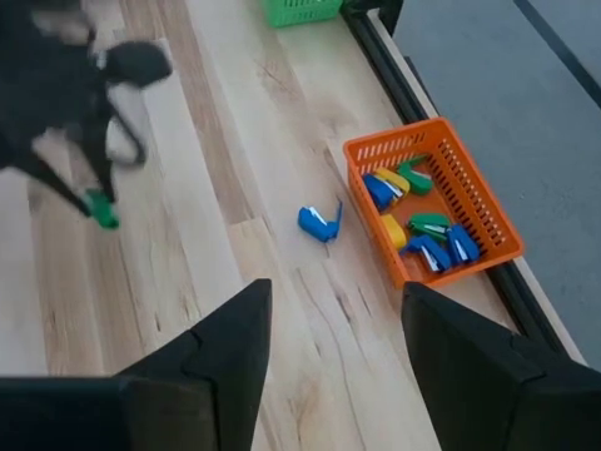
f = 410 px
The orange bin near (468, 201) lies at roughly 0.392 m from the camera.
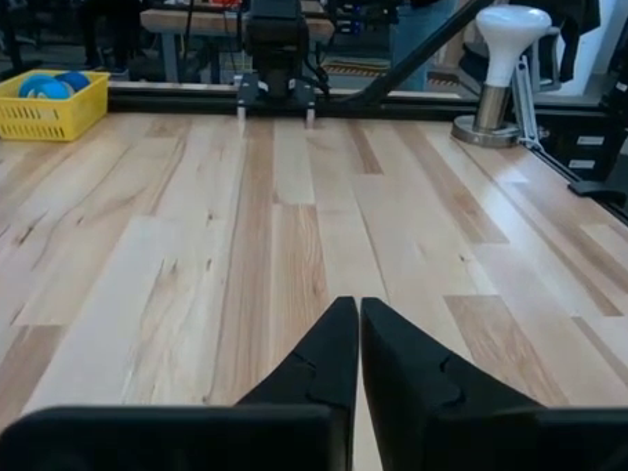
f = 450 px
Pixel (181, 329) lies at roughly 0.298 m from the camera.
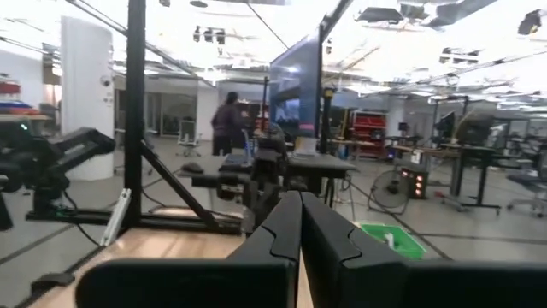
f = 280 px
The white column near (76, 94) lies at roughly 3.790 m from the camera.
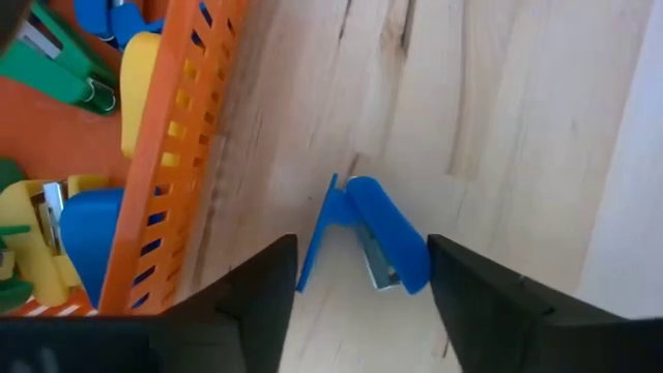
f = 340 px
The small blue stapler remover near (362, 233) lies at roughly 0.112 m from the camera.
